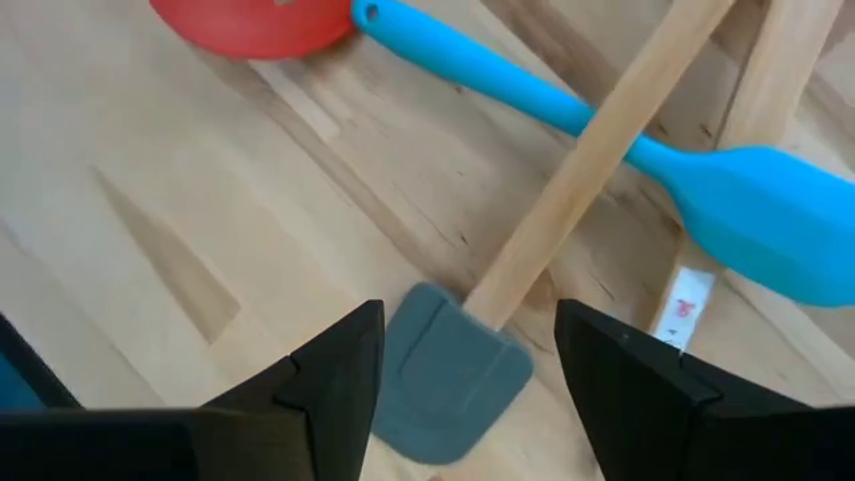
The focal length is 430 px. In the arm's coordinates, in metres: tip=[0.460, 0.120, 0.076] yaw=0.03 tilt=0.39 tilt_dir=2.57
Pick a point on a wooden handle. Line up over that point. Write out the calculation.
Wooden handle: pixel (539, 241)
Spot straight below the gripper: (514, 269)
Gap right in the image ~ 0.009 m
Gap up in the image ~ 0.011 m
Image right, in the arm's axes = (cos(yaw), sin(yaw)) = (cos(0.03), sin(0.03)) = (1.000, 0.030)
Image up, in the arm's axes = (-sin(yaw), cos(yaw)) = (-0.030, 1.000)
Move = gap right * image right + gap up * image up = 0.009 * (1.000, 0.030) + 0.011 * (-0.030, 1.000) = (0.009, 0.011) m
New position = tip + move = (0.460, 0.120) + (0.009, 0.011) = (0.469, 0.131) m
Distance to move = sqrt(0.009**2 + 0.011**2) = 0.014 m
Already lined up (within 0.02 m)? 0.014 < 0.02, so yes
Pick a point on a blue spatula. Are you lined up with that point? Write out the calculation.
Blue spatula: pixel (767, 207)
Spot straight below the gripper: (514, 269)
Gap right in the image ~ 0.079 m
Gap up in the image ~ 0.025 m
Image right, in the arm's axes = (cos(yaw), sin(yaw)) = (cos(0.03), sin(0.03)) = (1.000, 0.030)
Image up, in the arm's axes = (-sin(yaw), cos(yaw)) = (-0.030, 1.000)
Move = gap right * image right + gap up * image up = 0.079 * (1.000, 0.030) + 0.025 * (-0.030, 1.000) = (0.078, 0.027) m
New position = tip + move = (0.460, 0.120) + (0.078, 0.027) = (0.538, 0.147) m
Distance to move = sqrt(0.078**2 + 0.027**2) = 0.083 m
Lined up (within 0.02 m)? 0.083 >= 0.02, so no
